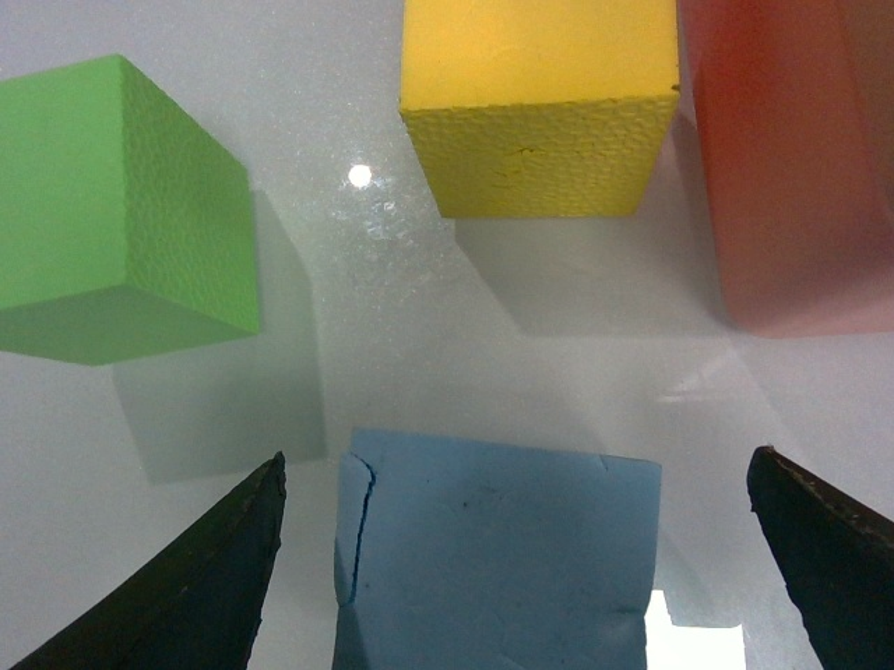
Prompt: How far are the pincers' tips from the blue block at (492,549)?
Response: I'd put it at 1.5 cm.

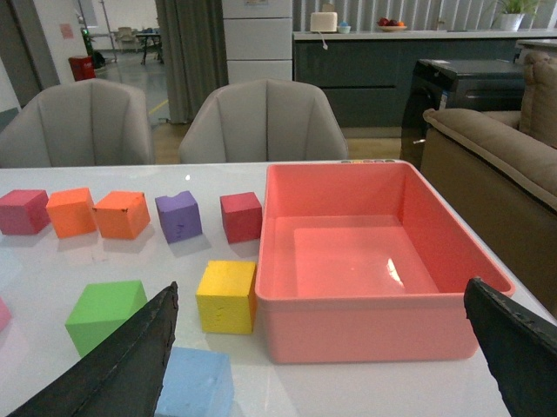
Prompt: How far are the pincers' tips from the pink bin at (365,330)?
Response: I'd put it at 27.0 cm.

